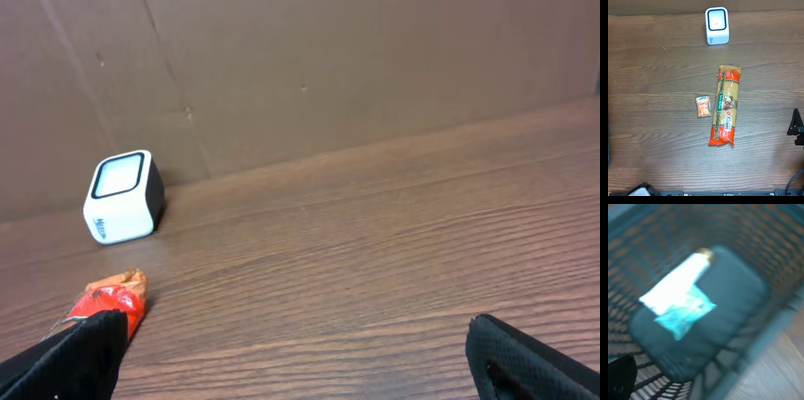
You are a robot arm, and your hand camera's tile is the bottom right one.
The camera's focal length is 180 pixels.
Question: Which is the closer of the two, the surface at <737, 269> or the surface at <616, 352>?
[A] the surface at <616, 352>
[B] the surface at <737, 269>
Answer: A

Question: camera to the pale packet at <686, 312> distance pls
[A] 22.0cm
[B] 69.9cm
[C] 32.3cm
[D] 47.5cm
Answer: D

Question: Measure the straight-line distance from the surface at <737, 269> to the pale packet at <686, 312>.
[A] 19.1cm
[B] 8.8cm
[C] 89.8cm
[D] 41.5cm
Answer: A

